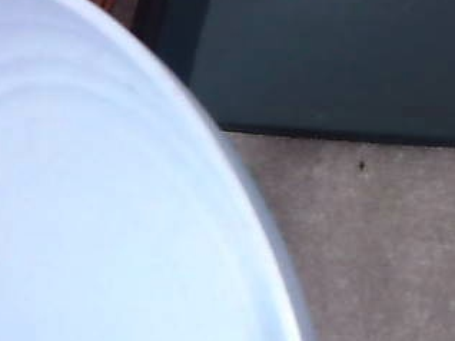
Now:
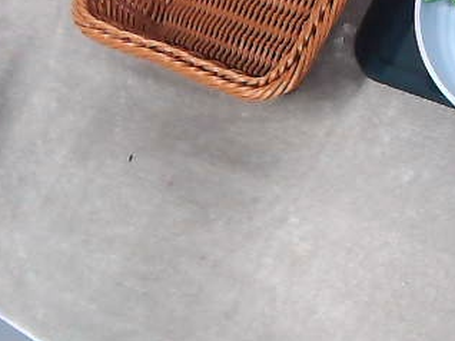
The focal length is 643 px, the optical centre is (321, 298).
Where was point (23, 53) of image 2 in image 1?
out of view
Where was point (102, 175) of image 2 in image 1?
out of view
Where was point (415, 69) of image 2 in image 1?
hidden
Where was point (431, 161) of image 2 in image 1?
hidden
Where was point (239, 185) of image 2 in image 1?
hidden
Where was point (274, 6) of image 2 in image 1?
hidden
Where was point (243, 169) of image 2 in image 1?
hidden
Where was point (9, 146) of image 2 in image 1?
out of view
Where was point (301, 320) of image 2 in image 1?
out of view
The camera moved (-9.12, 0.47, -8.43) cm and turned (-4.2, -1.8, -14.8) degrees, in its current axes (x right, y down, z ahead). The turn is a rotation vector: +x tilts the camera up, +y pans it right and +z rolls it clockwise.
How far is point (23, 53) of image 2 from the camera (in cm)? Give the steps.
Match in image 1: out of view, so can't triangulate
Depth by eye ≈ 55.1 cm
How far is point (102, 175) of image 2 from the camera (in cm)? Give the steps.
Match in image 1: out of view, so can't triangulate
Depth by eye ≈ 49.9 cm
